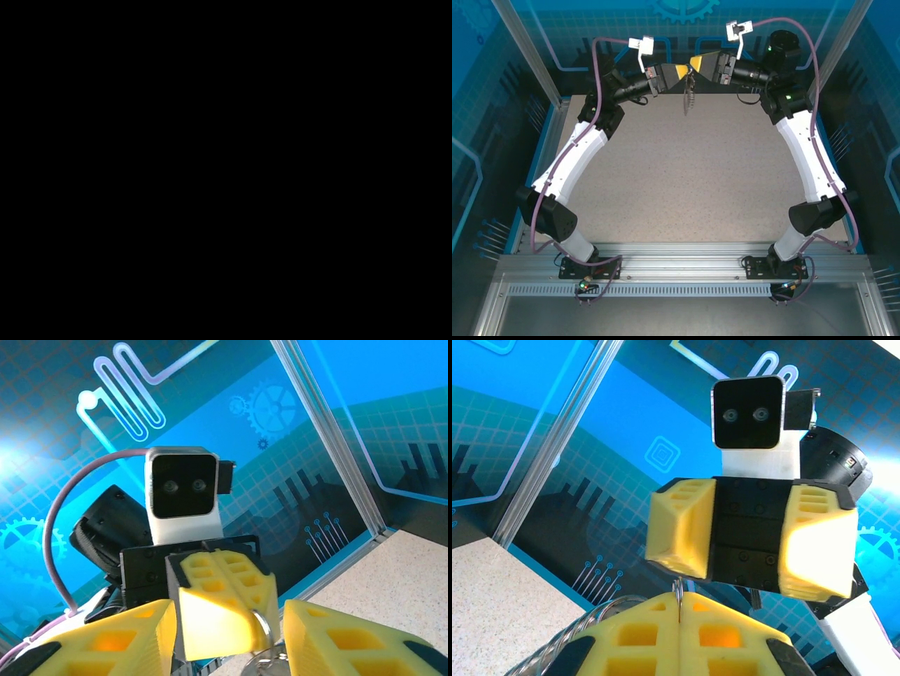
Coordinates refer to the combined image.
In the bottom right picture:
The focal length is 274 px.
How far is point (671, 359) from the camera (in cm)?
64.2
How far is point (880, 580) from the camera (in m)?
0.651
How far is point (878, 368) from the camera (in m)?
0.571
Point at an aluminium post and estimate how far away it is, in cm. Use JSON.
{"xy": [557, 445], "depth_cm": 71.7}
